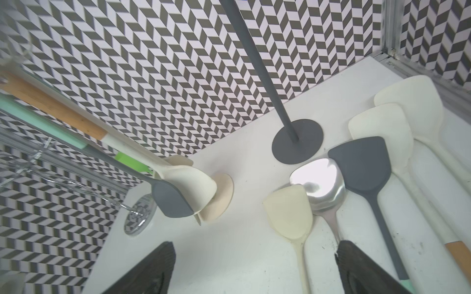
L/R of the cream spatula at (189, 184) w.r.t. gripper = Left
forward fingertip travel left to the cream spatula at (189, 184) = 25.1 cm
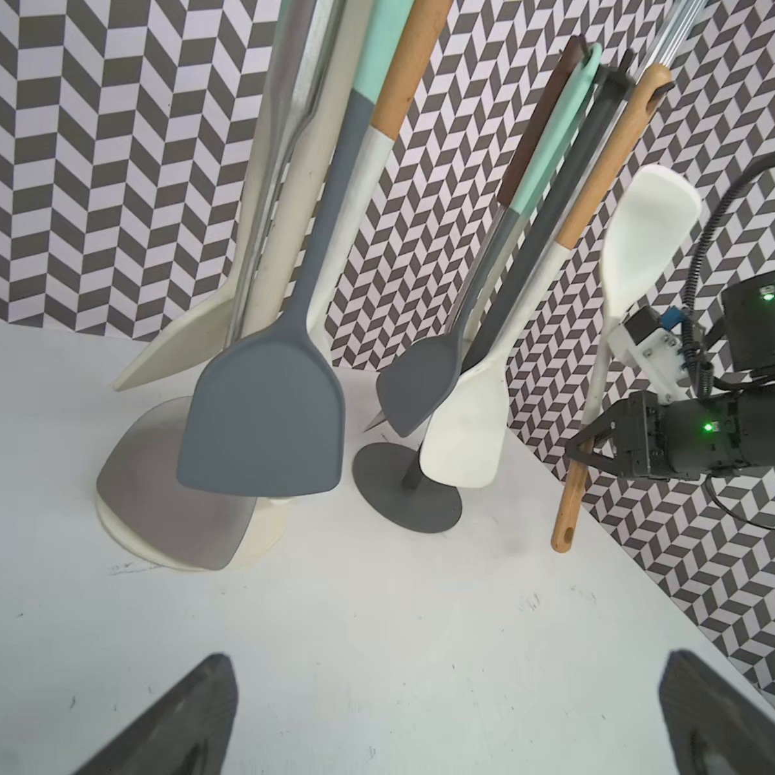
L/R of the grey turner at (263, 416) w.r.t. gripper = Left
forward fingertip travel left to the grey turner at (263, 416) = 16.8 cm
